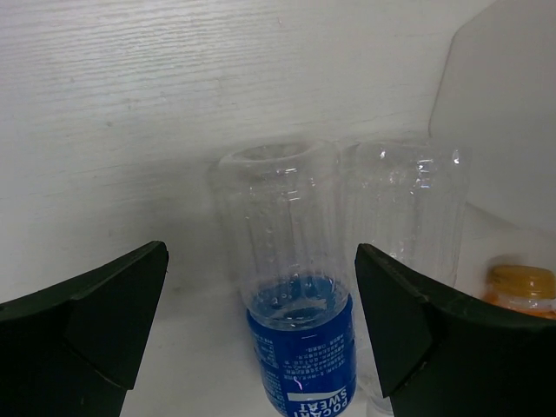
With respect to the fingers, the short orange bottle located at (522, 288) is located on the right.
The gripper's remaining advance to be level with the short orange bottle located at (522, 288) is 36 mm.
